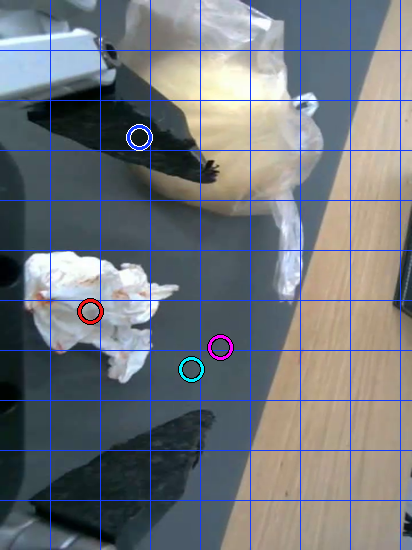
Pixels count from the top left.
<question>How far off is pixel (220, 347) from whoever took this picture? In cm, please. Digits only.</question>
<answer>18.8</answer>
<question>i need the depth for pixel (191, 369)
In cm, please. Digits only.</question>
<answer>17.6</answer>
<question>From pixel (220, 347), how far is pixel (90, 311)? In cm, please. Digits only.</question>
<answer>9.1</answer>
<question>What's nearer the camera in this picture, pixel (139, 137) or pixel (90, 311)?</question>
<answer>pixel (139, 137)</answer>
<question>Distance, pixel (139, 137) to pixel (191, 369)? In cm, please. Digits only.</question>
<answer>13.6</answer>
